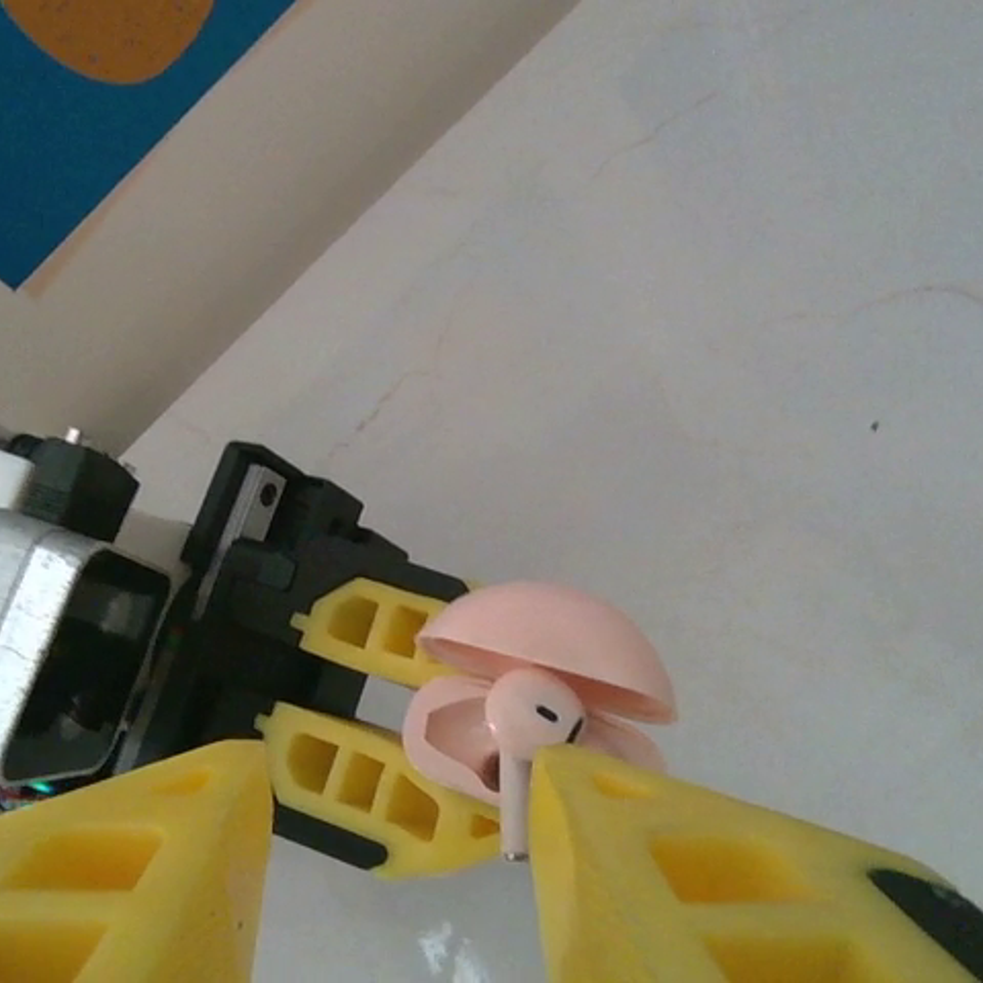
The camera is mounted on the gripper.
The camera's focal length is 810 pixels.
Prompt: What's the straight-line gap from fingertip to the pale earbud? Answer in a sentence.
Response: Distance is 4.7 centimetres.

